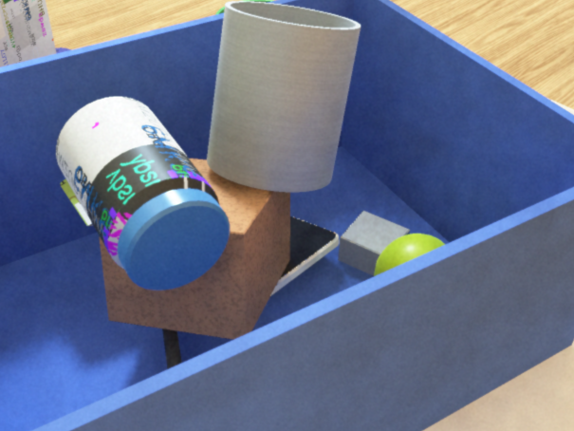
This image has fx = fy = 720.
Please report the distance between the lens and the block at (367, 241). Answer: 57.8 centimeters
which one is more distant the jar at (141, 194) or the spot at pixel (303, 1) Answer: the spot at pixel (303, 1)
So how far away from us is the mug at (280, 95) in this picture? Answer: 45.2 centimeters
